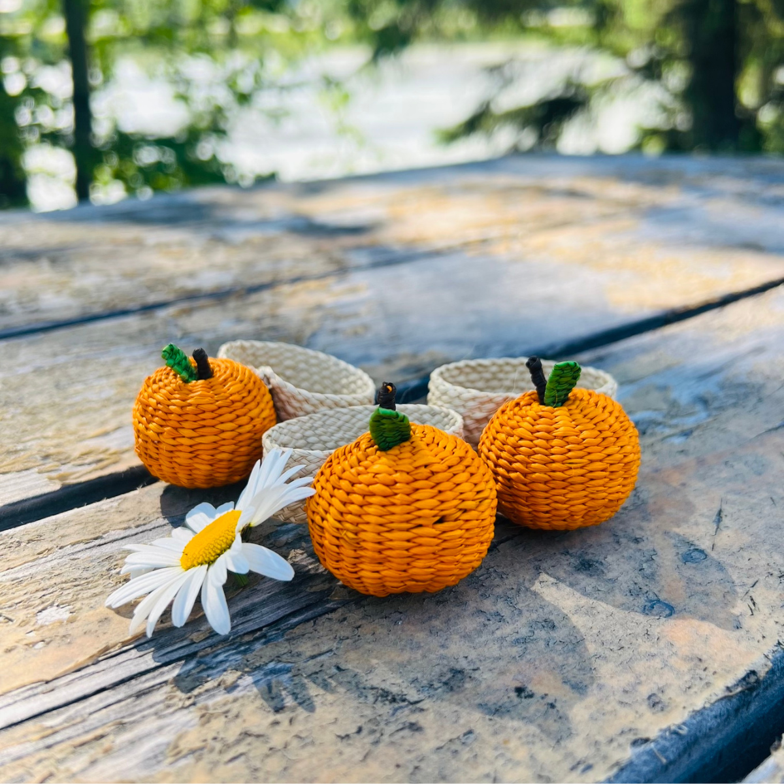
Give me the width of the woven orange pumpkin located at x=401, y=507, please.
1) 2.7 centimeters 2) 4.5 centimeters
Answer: 2)
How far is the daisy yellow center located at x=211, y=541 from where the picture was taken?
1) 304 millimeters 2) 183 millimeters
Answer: 1)
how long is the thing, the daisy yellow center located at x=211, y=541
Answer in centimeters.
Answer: 1.9 centimeters
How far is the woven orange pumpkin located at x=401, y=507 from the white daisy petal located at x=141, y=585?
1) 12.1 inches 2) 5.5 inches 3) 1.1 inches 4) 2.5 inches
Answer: 4)
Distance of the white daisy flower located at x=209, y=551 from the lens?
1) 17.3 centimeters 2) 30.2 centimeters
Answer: 2)
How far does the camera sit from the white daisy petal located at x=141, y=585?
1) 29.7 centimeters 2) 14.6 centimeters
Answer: 1)
